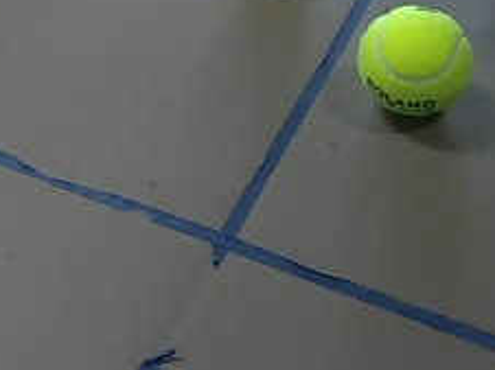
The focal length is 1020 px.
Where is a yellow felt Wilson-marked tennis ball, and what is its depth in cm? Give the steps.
Location: (412, 53)
Endpoints: (358, 60), (472, 60)
Span in the image = 472 - 358 = 114 px
Real span ≈ 6.7 cm
Depth = focal length · real span / span in the image = 1020 · 6.7 / 114 = 59.9 cm
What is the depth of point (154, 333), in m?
0.535
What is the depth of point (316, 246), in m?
0.571
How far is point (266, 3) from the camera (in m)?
0.742
